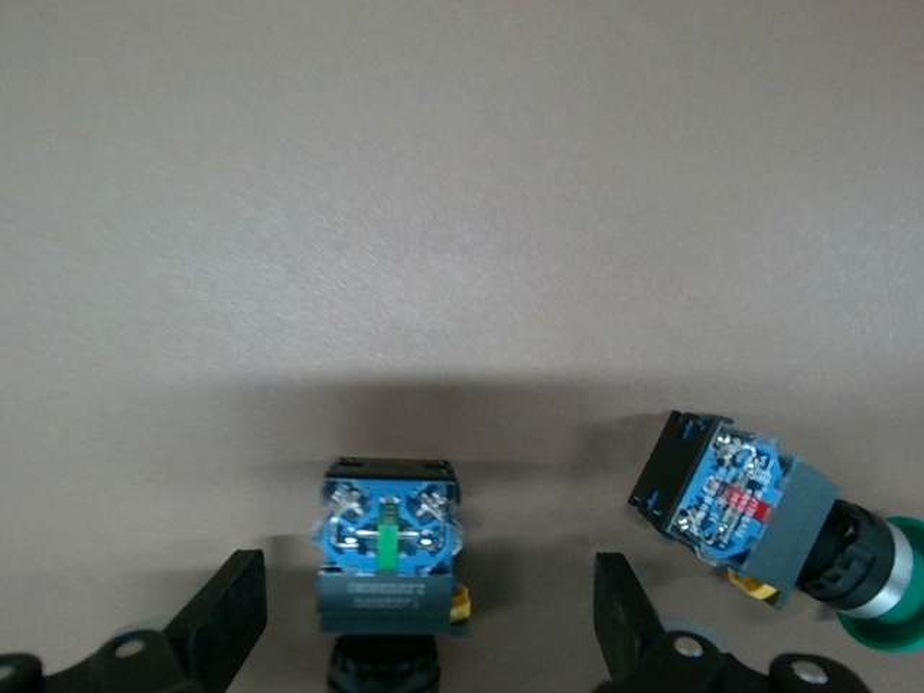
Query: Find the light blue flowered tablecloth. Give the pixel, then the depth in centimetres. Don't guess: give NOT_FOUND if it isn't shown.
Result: NOT_FOUND
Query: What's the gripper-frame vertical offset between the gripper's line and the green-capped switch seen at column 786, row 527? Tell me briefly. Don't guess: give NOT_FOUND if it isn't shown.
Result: About 1.9 centimeters up.
